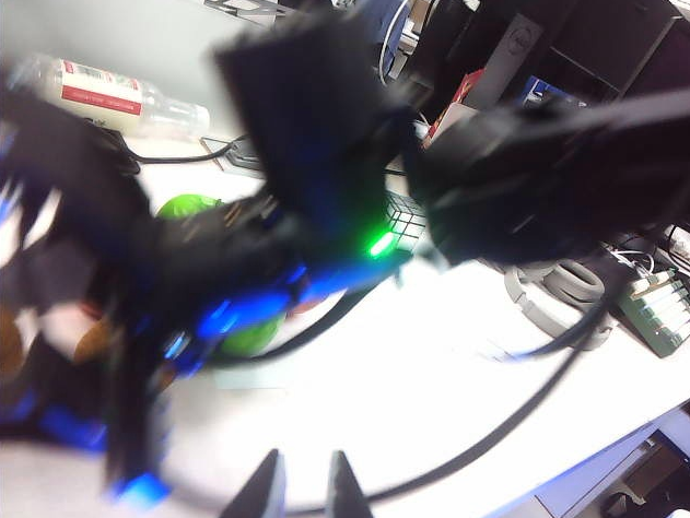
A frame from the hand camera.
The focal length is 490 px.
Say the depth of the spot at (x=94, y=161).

17.2cm.

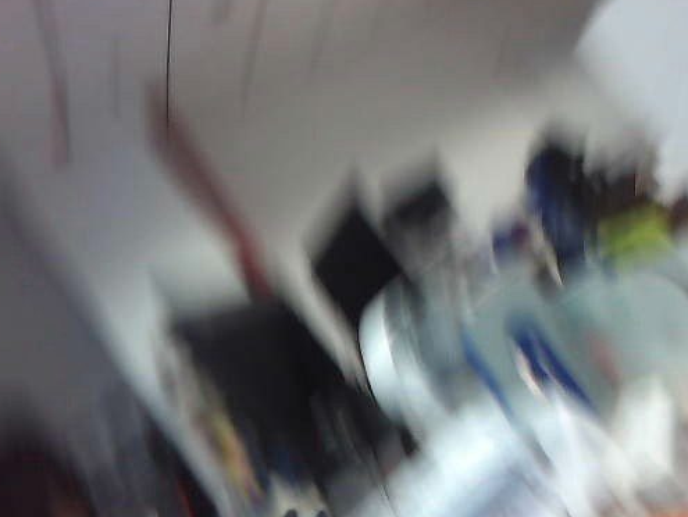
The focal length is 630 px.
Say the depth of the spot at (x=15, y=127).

327.2cm.

